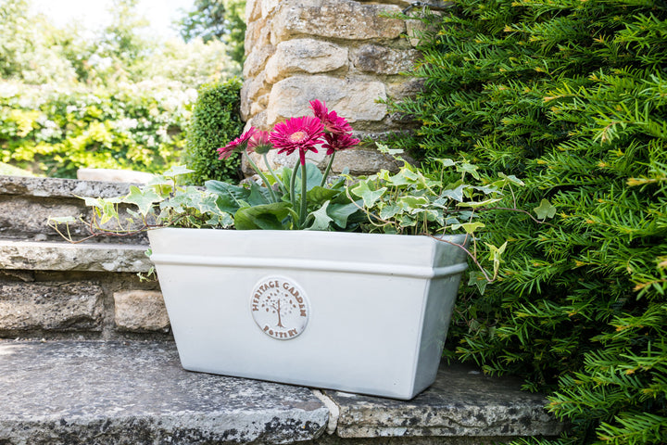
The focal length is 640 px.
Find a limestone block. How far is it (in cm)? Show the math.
Position in the image: (329, 93)
Edge pixels: (269, 97), (385, 97)
Apparent size = 385 − 269 = 116 px
True size ≈ 26.1 cm
Depth = focal length × true size ÷ apparent size = 640 × 26.1 ÷ 116 = 144.0 cm
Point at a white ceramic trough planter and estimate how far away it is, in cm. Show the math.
Position in the image: (310, 306)
Edge pixels: (163, 292), (449, 317)
Apparent size = √((449 − 163)² + (317 − 292)²) = 287 px
True size ≈ 43.0 cm
Depth = focal length × true size ÷ apparent size = 640 × 43.0 ÷ 287 = 95.9 cm
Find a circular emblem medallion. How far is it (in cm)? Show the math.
Position in the image: (280, 307)
Edge pixels: (263, 278), (295, 336)
Apparent size = √((295 − 263)² + (336 − 278)²) = 66 px
True size ≈ 10.1 cm
Depth = focal length × true size ÷ apparent size = 640 × 10.1 ÷ 66 = 97.9 cm
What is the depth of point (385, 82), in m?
1.446
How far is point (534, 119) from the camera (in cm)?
103.8
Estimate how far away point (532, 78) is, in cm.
108.2
